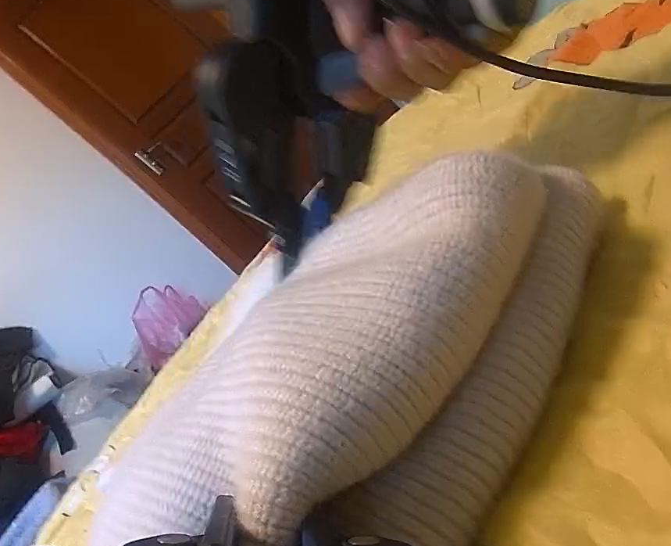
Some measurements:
Prompt: Say the depth of the wooden door @ (104, 31). Measure in cm.
Response: 231.0 centimetres

Prompt: Quick one: the point at (562, 485) or the point at (20, 131), which is farther out from the camera?
Response: the point at (20, 131)

Prompt: Give the depth of the cream ribbed knit sweater @ (393, 336) relative to the camera. Measure in cm.
Response: 13.2 centimetres

Prompt: what's the real distance the wooden door @ (104, 31) to the cream ribbed knit sweater @ (393, 336)
Measure in cm.
Response: 264.5 centimetres

Prompt: Distance from camera: which is greater, the point at (161, 320) or the point at (422, 463)?
Response: the point at (161, 320)

Prompt: What's the 3D distance the point at (20, 131) to the point at (590, 36)? Measure in cm.
Response: 235.7 centimetres

Prompt: Given the point at (659, 387) and the point at (105, 86), return the one closer to the camera.
Response: the point at (659, 387)

Prompt: At what distance from the camera does the point at (590, 36) appear? Measure in cm.
Response: 37.7 centimetres

